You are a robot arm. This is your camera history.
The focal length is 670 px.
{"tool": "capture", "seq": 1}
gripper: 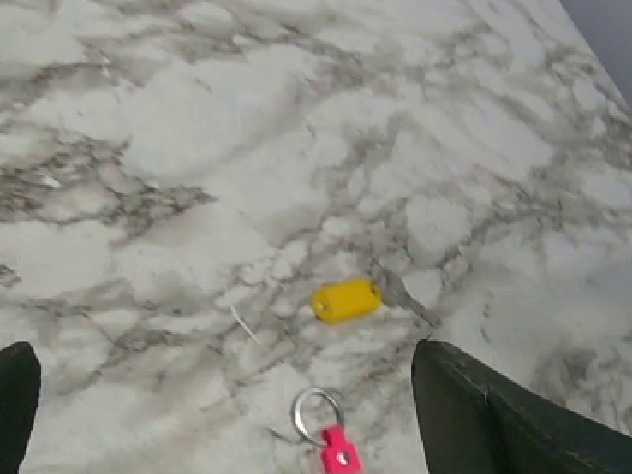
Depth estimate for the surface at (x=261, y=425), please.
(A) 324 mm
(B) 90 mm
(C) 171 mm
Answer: (A)
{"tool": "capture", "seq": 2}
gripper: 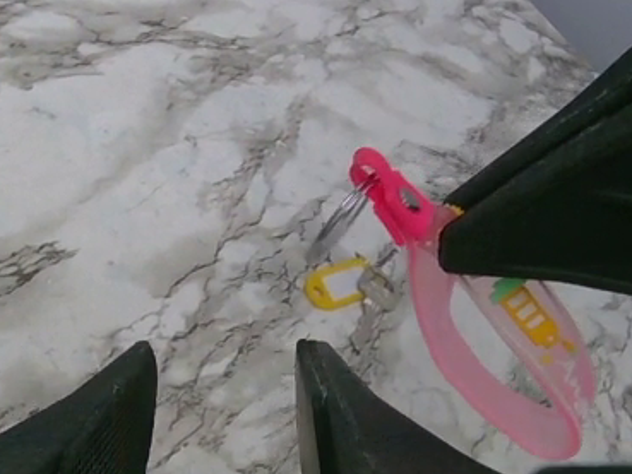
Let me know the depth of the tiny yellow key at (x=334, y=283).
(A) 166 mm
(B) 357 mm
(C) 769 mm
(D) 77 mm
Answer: (B)
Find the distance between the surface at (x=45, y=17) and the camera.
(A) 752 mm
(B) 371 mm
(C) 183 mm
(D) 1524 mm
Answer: (B)
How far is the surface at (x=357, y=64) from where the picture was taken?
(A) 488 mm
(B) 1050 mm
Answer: (A)
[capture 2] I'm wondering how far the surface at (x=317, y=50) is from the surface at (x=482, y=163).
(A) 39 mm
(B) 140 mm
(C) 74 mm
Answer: (B)
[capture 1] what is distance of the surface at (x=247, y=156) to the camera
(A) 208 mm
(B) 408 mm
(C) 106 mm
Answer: (B)
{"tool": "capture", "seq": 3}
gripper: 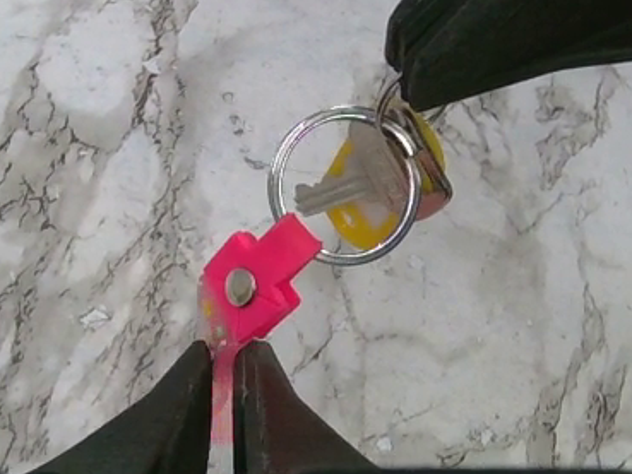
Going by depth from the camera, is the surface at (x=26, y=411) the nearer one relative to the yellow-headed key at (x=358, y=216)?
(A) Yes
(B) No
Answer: (B)
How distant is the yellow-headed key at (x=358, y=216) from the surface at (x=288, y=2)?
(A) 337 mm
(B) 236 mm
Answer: (B)
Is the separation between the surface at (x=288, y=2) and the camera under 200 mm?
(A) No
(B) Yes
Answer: (A)
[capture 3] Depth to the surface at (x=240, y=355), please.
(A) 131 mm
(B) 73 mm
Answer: (A)
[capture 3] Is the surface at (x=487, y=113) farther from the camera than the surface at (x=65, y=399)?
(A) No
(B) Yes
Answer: (B)
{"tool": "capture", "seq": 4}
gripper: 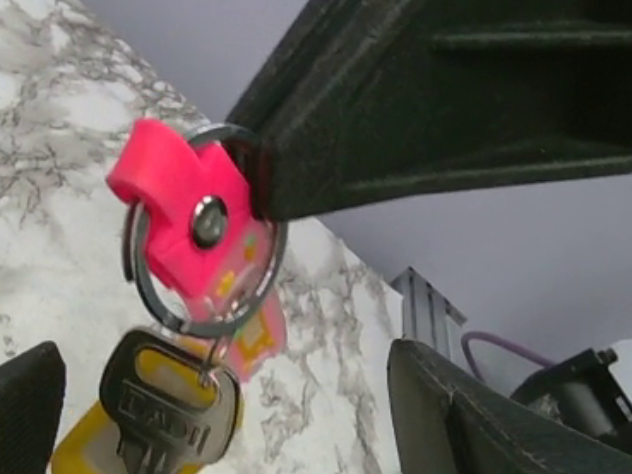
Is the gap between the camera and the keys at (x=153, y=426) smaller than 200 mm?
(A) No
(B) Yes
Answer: (B)
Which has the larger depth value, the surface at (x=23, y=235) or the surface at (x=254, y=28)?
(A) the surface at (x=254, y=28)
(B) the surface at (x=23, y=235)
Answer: (A)
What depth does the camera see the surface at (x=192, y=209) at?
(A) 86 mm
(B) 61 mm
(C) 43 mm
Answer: (A)
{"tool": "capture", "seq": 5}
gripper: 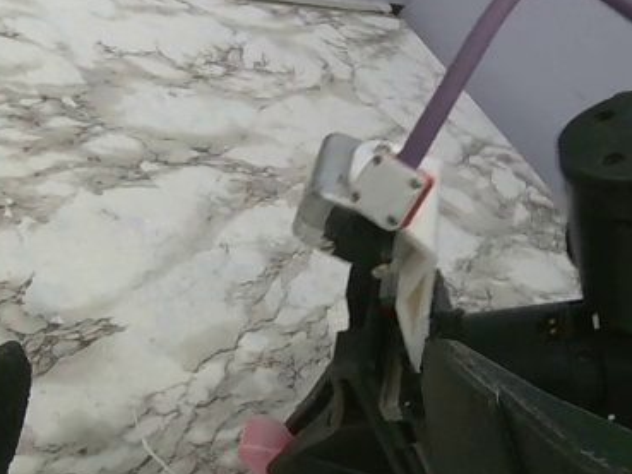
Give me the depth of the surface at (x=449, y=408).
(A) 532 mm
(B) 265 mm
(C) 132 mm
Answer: (C)
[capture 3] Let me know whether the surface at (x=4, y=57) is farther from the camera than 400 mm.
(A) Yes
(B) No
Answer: (B)
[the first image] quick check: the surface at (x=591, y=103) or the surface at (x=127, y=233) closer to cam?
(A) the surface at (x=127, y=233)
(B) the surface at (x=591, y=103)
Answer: (A)
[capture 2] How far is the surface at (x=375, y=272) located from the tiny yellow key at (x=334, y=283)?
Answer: 29 mm
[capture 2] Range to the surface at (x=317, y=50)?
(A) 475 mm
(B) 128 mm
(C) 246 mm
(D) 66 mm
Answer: (A)
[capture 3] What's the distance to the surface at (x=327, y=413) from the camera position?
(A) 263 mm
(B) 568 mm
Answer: (A)
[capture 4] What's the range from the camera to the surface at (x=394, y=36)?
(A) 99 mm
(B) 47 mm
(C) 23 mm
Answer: (A)
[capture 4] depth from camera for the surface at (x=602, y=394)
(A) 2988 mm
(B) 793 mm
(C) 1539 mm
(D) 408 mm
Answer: (D)
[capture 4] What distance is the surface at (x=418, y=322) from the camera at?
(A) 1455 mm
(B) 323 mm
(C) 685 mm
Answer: (C)
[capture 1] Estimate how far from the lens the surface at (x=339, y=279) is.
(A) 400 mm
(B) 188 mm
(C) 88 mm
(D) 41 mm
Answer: (A)
